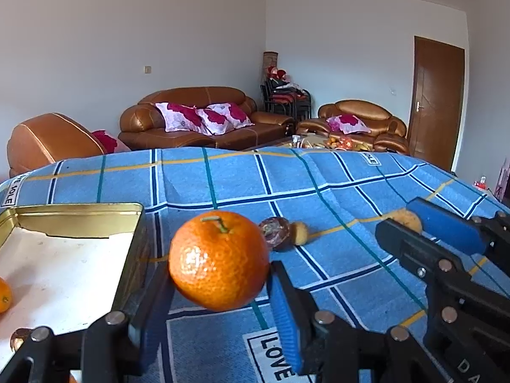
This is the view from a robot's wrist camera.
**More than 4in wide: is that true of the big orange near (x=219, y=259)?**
nope

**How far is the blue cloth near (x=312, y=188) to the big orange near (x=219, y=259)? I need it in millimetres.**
Around 309mm, point to point.

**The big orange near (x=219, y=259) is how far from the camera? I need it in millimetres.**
Approximately 98mm.

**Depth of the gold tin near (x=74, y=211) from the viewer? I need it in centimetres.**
Its depth is about 26.7cm.

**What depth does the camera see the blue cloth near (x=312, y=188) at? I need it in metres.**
0.370m from the camera.

